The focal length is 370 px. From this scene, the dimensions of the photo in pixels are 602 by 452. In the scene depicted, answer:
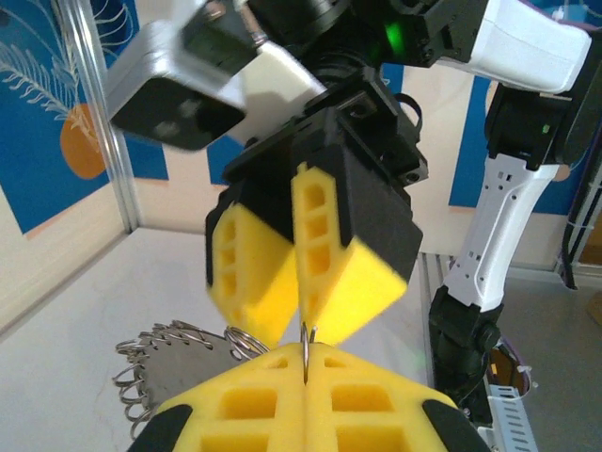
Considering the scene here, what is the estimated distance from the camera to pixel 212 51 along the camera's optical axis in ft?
0.412

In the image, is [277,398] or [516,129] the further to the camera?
[516,129]

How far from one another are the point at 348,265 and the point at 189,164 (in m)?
0.823

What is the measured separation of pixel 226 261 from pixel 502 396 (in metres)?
0.541

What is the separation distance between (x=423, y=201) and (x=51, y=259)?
31.19 inches

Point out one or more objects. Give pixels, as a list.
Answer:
- keyring (180,363)

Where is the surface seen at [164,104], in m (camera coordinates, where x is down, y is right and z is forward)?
(-0.043, -0.050, 0.133)

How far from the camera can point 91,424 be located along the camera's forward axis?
501 mm

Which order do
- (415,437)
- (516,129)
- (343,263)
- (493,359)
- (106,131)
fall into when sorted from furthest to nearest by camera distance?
(106,131), (493,359), (516,129), (343,263), (415,437)

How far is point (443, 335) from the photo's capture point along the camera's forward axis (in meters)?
0.534

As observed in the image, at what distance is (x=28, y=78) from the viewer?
26.53 inches

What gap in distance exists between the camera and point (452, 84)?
0.667 m

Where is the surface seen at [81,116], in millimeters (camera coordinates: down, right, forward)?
(-238, -480, 799)

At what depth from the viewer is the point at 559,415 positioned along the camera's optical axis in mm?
506

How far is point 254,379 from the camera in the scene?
73 mm

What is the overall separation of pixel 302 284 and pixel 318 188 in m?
0.036

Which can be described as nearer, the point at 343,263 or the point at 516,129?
the point at 343,263

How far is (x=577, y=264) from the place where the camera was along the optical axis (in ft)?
2.507
